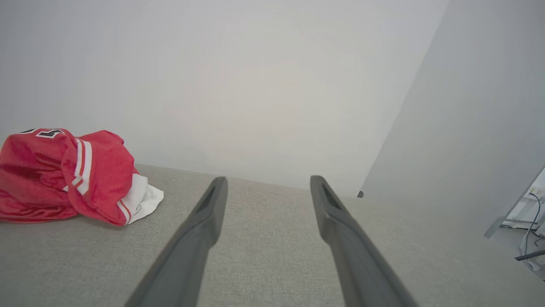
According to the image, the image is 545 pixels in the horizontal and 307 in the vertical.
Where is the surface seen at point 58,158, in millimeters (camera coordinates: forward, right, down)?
(244, -262, 13)

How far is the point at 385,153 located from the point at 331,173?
259 mm

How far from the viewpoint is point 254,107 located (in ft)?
1.982

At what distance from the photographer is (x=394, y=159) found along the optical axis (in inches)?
32.93

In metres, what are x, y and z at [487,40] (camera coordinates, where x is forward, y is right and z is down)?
(0.665, 0.740, -0.369)

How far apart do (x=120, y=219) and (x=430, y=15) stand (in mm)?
832

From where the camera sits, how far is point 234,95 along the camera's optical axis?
0.581m

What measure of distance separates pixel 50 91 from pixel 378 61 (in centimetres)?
88.7

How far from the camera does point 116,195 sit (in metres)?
0.255

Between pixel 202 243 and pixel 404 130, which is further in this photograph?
pixel 404 130

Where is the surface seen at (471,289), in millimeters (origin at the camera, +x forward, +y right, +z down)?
(292, 299, 212)

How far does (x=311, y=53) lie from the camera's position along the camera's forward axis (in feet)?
1.831

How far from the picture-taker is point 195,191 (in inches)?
14.76

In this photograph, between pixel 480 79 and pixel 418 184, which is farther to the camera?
pixel 418 184

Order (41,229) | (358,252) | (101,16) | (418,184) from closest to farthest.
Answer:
(358,252) < (41,229) < (101,16) < (418,184)

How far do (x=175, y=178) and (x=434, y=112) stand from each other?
0.892m

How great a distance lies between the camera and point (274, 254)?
0.278 metres

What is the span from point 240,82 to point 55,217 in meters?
0.455

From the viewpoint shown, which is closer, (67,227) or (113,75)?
(67,227)

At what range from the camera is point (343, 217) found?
7.5 centimetres

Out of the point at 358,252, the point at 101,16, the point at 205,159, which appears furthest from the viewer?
the point at 205,159

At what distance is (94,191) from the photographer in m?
0.244

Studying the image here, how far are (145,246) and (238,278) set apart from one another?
0.395 feet
